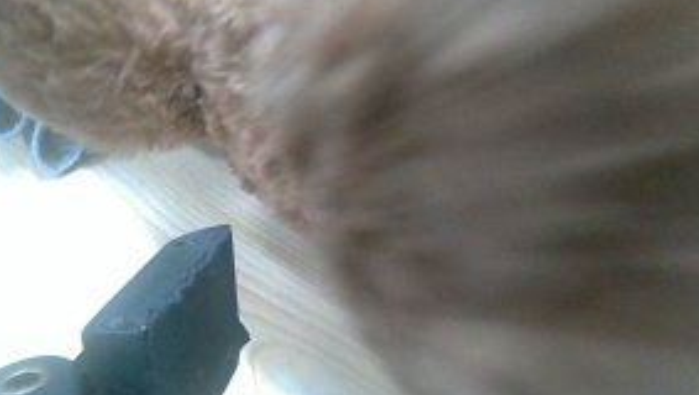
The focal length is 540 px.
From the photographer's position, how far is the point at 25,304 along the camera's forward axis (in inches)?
7.81

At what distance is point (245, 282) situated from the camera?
0.185 m

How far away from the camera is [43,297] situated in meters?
0.200

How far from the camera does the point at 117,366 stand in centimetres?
6.4

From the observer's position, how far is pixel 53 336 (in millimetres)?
184

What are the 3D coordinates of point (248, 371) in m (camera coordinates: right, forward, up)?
(-0.030, 0.158, -0.052)

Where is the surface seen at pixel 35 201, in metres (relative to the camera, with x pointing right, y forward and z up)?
(-0.142, 0.249, -0.002)

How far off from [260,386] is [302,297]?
33 mm

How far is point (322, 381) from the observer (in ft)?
0.494

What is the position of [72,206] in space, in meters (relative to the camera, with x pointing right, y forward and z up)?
(-0.121, 0.241, -0.004)

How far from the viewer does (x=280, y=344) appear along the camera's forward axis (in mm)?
163

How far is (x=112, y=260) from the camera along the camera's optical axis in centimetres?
20.9

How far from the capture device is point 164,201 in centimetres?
23.3
